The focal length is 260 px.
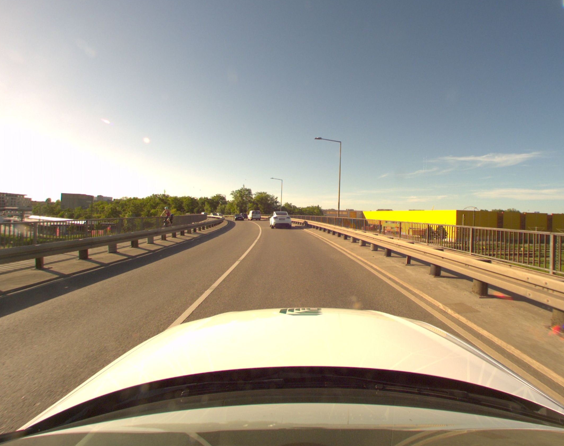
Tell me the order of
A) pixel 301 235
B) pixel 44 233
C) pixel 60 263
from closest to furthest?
pixel 60 263 → pixel 44 233 → pixel 301 235

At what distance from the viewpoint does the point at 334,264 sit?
753cm

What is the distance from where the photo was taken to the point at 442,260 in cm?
483

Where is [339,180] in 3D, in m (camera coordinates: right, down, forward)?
(5.80, -4.21, 24.97)

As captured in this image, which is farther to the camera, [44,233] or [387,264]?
[44,233]

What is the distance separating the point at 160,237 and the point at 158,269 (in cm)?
808

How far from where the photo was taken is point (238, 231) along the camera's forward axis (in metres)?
21.1

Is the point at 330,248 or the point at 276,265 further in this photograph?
the point at 330,248

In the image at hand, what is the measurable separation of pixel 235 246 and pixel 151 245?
362 cm

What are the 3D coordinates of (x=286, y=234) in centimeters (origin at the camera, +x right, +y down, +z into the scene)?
(40, 75, 1762)

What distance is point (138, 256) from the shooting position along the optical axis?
9.55 meters

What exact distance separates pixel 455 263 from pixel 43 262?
9.65m

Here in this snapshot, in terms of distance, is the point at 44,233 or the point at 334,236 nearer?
the point at 44,233

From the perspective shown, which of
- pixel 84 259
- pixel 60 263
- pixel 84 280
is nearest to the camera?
pixel 84 280

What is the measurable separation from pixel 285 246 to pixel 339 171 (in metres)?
15.6

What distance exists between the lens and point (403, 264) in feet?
22.3

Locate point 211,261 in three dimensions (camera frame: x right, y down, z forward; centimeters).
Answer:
(-221, 119, 842)

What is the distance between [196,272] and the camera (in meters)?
6.95

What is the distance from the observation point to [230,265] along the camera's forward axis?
296 inches

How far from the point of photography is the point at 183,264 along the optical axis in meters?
7.97

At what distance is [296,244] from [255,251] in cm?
265

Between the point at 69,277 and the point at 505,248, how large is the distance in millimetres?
11302

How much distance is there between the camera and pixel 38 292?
5474 millimetres
